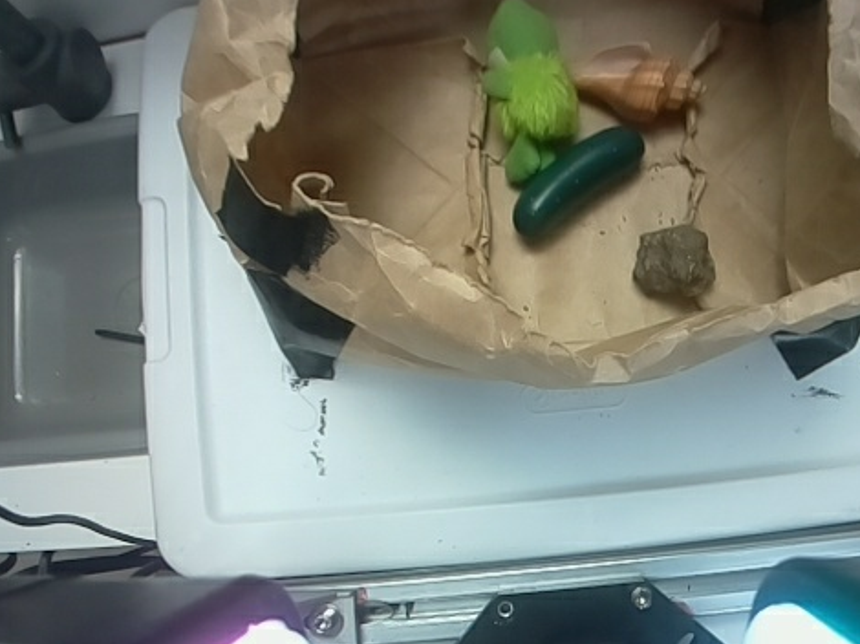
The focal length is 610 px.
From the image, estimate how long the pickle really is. Maybe 73 millimeters.
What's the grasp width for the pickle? About 23 millimeters.
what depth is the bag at Approximately 161 millimeters.
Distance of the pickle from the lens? 273 millimeters, roughly.
